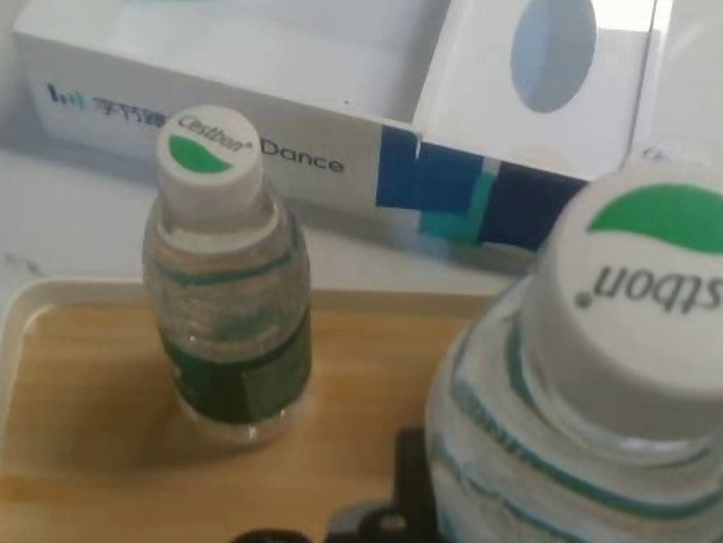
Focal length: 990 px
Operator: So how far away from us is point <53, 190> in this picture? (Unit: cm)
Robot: 52.2
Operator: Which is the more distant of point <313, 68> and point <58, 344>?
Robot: point <313, 68>
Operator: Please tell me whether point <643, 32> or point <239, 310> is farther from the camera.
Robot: point <643, 32>
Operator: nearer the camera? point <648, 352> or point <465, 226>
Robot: point <648, 352>
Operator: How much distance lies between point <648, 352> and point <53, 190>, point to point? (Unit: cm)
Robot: 45.7
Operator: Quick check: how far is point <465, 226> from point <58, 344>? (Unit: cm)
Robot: 20.8
